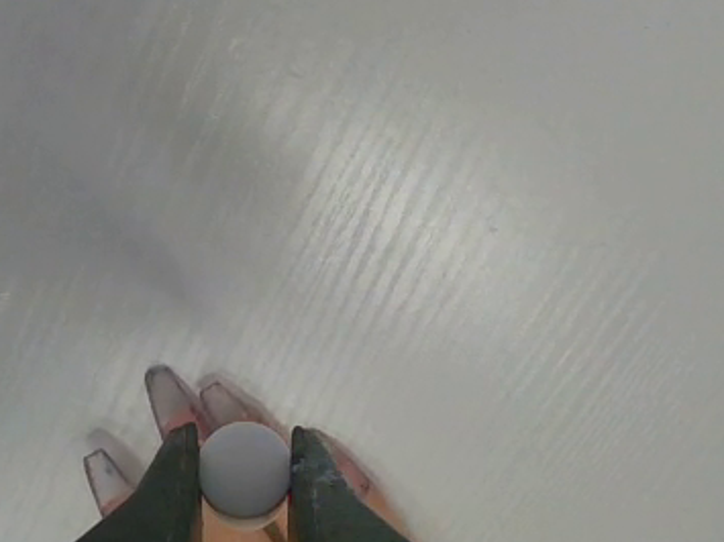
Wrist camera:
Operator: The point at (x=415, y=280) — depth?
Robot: 197 millimeters
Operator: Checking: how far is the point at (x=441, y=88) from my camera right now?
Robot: 186 millimeters
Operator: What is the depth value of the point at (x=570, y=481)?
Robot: 224 millimeters
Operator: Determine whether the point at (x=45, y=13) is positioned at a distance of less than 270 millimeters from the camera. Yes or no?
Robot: yes
